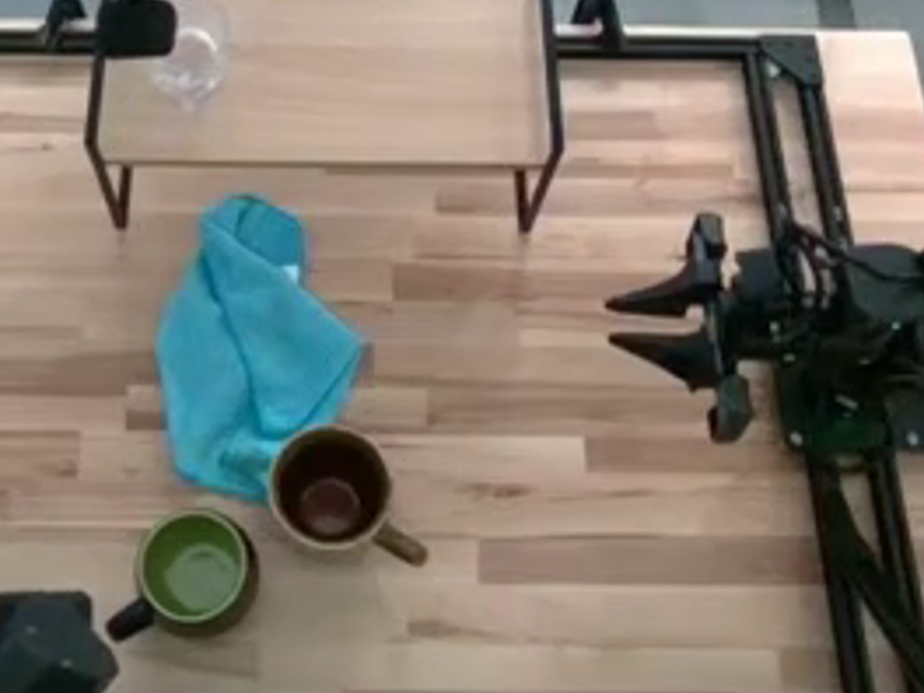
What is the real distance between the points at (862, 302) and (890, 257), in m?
0.040
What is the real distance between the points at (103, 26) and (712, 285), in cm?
51.7
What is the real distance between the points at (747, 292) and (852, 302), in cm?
7.2
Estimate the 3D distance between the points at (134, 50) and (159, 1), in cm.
4.3
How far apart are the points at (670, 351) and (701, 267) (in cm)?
7.3
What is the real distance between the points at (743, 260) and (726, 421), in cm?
11.9
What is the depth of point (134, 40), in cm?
84.8
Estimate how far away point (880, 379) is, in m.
0.900
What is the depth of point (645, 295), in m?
0.888
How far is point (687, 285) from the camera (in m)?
0.876
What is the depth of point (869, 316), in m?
0.789
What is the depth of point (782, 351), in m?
0.859
